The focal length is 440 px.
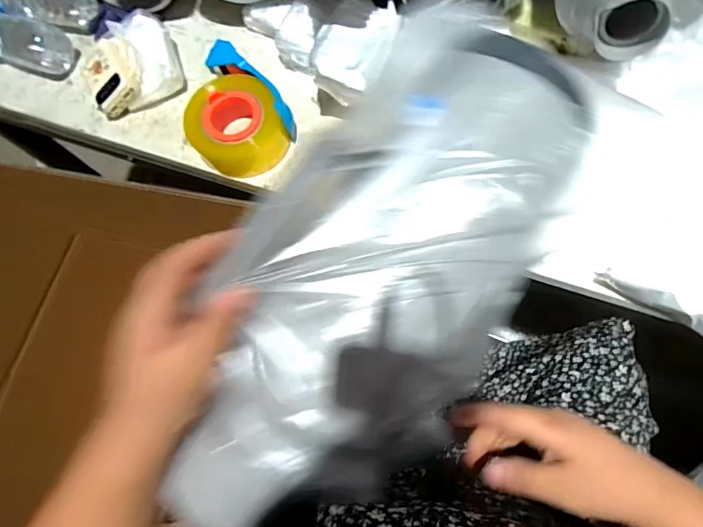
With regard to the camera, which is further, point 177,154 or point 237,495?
point 177,154

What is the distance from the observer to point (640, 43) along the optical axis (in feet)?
1.54

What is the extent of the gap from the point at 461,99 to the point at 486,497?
1.208 feet

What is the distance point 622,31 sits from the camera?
1.876 feet

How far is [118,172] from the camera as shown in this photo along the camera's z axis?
3.605 ft

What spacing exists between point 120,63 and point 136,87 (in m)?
0.04

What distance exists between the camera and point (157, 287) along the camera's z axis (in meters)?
0.29

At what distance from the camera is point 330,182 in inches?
11.91

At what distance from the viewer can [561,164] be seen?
0.31 metres

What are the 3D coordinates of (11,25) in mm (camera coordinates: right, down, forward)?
(-434, -306, 661)

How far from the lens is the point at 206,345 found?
0.30m

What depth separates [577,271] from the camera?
0.52m

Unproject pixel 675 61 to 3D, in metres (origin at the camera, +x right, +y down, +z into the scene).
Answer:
(0.414, -0.258, 0.524)

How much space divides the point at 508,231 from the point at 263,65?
530 millimetres

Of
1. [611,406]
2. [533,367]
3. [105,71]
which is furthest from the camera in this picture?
[105,71]

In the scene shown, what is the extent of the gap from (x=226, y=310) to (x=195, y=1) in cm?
65.0

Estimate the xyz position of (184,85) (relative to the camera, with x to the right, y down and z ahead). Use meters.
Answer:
(-0.237, -0.258, 0.702)

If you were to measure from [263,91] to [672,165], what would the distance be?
0.55m

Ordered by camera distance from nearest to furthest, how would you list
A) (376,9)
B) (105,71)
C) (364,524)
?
(364,524) → (376,9) → (105,71)

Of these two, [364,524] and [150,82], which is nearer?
[364,524]

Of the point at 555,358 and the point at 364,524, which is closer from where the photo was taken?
the point at 364,524

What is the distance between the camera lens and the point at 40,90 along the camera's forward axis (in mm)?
763

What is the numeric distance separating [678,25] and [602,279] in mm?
338
